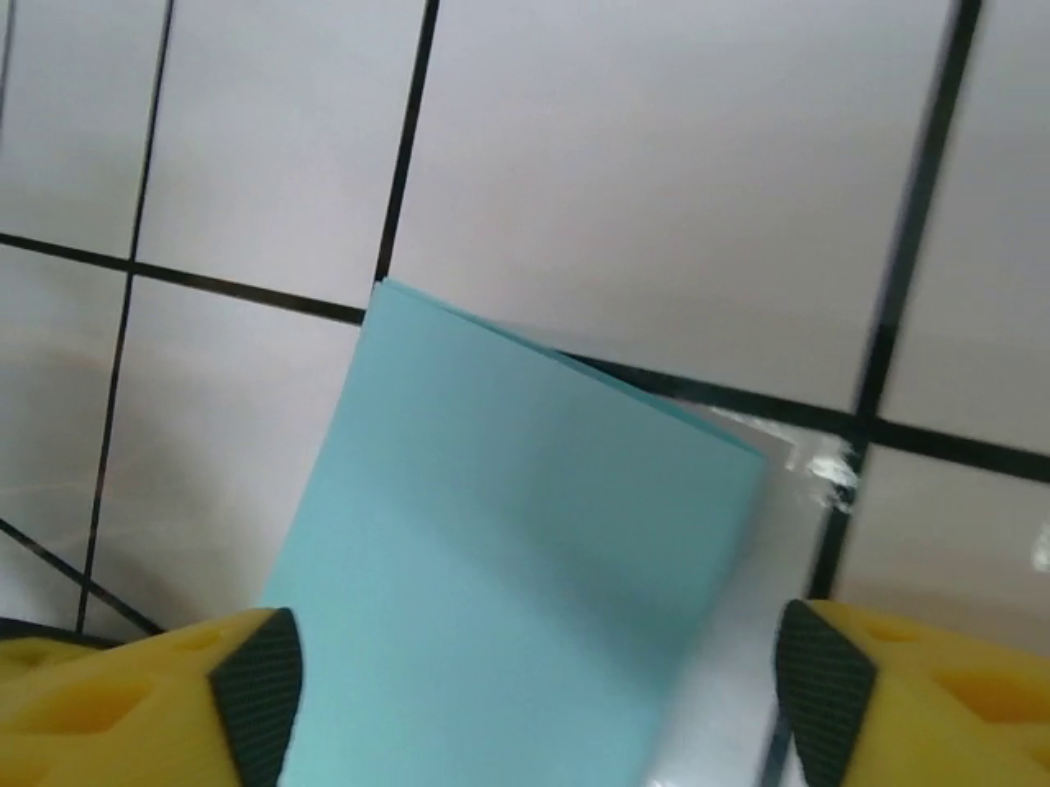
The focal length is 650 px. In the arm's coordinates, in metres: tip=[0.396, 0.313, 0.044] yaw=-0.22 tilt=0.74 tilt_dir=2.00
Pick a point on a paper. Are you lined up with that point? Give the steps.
Paper: pixel (504, 561)
Going straight down, the gripper lands at: (609, 605)
Offset right in the picture: about -0.021 m
Offset up in the picture: about 0.008 m
Picture right, in the arm's axes = (cos(yaw), sin(yaw)) = (cos(-0.22), sin(-0.22)) = (0.976, -0.218)
Picture up, in the arm's axes = (-sin(yaw), cos(yaw)) = (0.218, 0.976)
Move = offset right * picture right + offset up * picture up = -0.021 * (0.976, -0.218) + 0.008 * (0.218, 0.976) = (-0.019, 0.012) m
Goal = tip + move = (0.396, 0.313) + (-0.019, 0.012) = (0.377, 0.325) m
Distance to move = sqrt((-0.019)^2 + 0.012^2) = 0.022 m
Lined up (within 0.02 m)? 0.022 >= 0.02, so no
